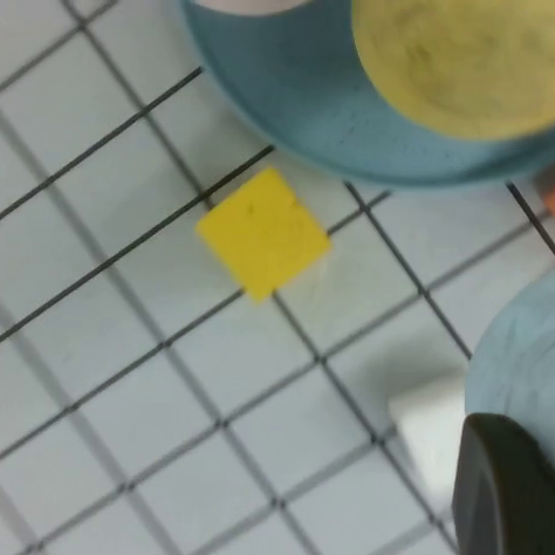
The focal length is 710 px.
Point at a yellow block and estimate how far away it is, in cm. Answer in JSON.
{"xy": [261, 231], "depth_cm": 25.2}
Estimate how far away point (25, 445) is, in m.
0.303
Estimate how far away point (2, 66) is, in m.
0.291
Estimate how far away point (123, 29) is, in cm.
28.7
